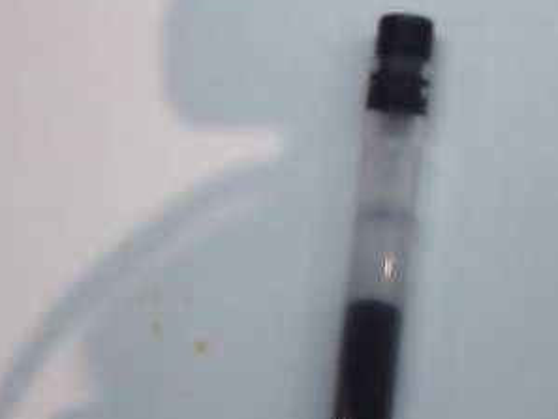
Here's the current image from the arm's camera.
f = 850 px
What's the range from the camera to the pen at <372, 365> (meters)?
Approx. 0.108 meters
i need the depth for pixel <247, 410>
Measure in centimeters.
Approx. 11.6 centimeters
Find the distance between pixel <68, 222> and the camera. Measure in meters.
Approx. 0.124 meters
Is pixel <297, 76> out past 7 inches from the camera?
No
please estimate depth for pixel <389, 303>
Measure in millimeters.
Approx. 109 millimeters
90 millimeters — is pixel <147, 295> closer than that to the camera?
No
